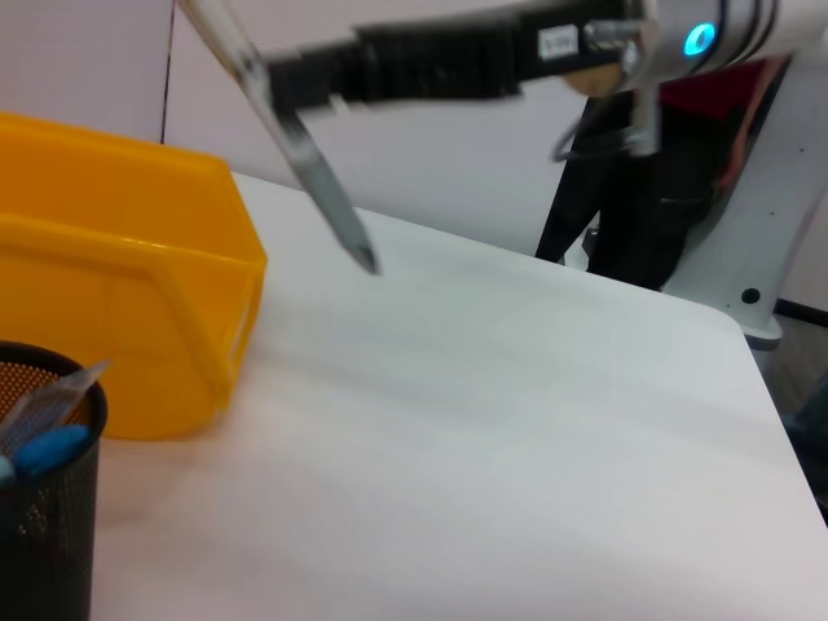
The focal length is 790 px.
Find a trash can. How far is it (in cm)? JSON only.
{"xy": [117, 298], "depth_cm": 36.8}
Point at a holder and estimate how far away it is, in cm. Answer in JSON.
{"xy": [45, 531], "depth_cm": 26.5}
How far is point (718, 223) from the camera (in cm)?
195.6
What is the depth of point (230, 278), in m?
0.499
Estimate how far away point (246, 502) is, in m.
0.402
